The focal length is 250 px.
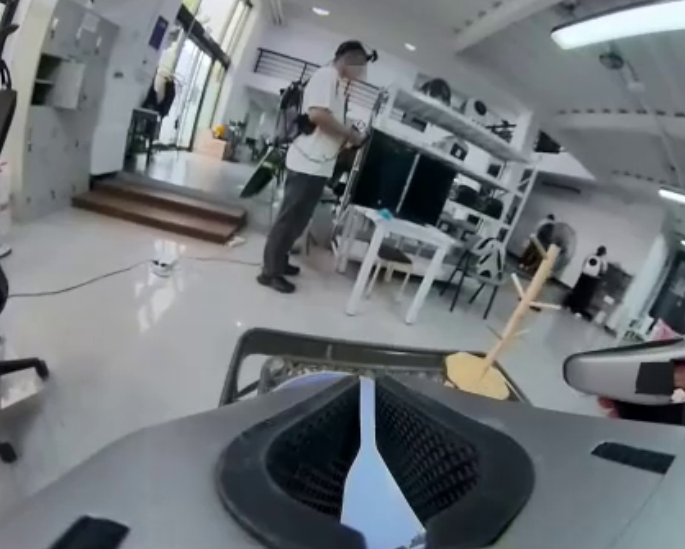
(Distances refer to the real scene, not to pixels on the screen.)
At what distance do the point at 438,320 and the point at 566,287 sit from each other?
15.357 feet

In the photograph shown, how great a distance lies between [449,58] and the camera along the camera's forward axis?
2.06 meters

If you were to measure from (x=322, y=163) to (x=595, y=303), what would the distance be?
5.52 m

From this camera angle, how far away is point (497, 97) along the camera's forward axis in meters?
2.37

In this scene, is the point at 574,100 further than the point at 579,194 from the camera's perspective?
No

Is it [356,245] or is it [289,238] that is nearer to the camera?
[289,238]

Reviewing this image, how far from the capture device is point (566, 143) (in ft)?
8.56

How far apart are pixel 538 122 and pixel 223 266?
4.12 metres

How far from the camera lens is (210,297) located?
1510 mm

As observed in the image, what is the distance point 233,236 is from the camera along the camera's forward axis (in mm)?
2328

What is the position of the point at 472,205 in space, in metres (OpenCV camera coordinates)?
(1.512, -0.795, 2.578)

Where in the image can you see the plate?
(371, 469)

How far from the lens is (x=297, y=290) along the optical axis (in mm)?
1905

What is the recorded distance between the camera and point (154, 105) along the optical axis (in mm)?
2865

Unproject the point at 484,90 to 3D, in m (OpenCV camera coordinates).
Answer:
(1.751, -2.313, 2.340)

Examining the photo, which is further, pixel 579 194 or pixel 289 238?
pixel 579 194

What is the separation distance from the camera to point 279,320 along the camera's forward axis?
60.71 inches

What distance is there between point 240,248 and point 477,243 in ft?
7.58
